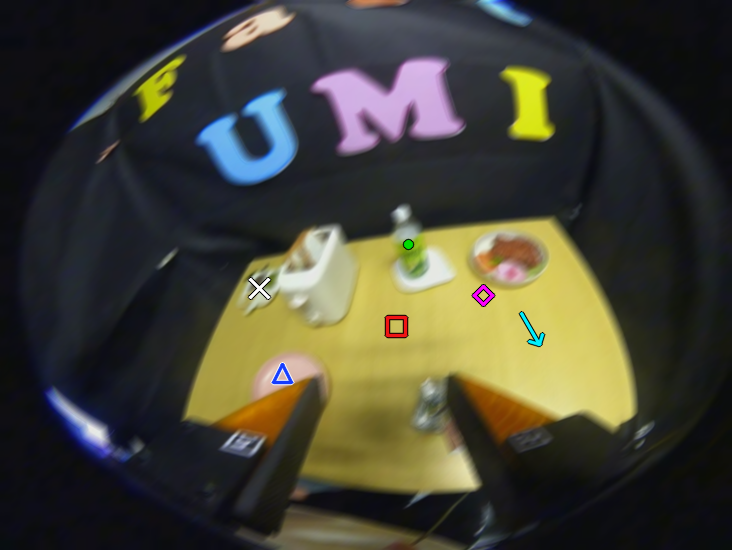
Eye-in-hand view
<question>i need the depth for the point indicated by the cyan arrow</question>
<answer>386 millimeters</answer>
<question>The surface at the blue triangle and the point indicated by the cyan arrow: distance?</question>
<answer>571 millimeters</answer>
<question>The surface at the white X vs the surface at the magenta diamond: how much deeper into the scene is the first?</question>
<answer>284 millimeters</answer>
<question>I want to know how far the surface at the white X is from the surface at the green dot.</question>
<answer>553 millimeters</answer>
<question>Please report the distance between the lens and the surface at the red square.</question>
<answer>542 millimeters</answer>
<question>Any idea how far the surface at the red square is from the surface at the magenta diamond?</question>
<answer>216 millimeters</answer>
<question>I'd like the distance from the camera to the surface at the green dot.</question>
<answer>532 millimeters</answer>
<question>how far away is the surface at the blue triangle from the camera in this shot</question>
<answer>525 millimeters</answer>
